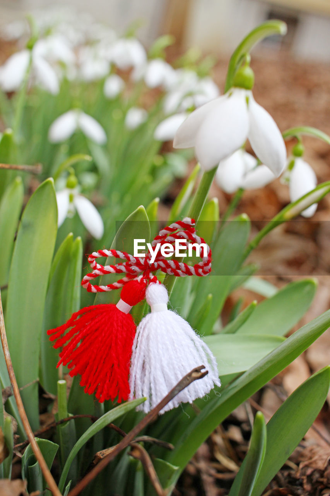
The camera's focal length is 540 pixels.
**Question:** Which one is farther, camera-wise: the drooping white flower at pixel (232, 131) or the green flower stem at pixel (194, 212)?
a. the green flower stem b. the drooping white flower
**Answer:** a

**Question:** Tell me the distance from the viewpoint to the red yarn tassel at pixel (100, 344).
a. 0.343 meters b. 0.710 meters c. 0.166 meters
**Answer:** c

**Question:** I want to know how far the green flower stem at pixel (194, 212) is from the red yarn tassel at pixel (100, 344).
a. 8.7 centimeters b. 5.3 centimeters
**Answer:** b

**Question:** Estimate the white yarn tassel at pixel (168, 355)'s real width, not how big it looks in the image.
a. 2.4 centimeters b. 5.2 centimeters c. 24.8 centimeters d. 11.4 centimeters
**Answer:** a

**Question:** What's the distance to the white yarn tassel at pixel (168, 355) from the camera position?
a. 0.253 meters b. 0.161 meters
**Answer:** b

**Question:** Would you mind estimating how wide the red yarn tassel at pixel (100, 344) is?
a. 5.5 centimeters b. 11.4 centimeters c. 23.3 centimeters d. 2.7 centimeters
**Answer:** d

